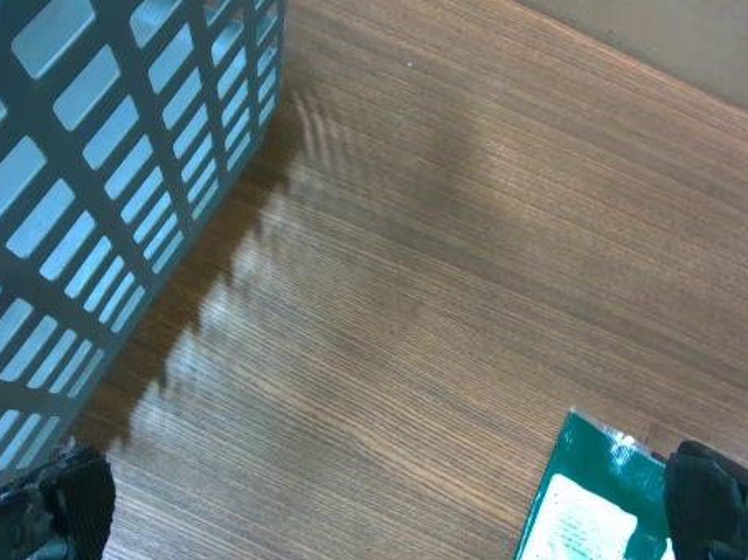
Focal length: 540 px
Operator: How close are the fingertips to the green packet at pixel (595,537), distance-wise?
[1] 18.4 cm
[2] 25.9 cm
Robot: 2
